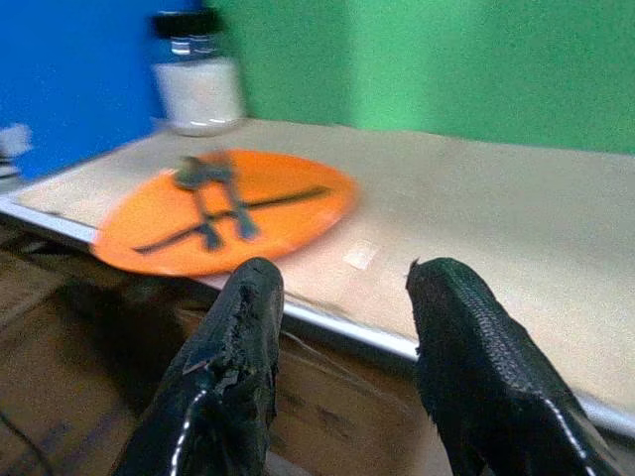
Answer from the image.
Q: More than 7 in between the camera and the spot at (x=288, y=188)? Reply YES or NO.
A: YES
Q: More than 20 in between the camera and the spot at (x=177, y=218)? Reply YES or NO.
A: NO
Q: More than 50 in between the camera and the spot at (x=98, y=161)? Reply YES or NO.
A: NO
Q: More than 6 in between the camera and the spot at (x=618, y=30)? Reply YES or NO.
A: YES
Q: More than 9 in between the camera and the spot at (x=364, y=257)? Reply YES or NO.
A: YES
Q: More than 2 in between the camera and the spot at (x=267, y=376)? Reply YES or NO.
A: YES
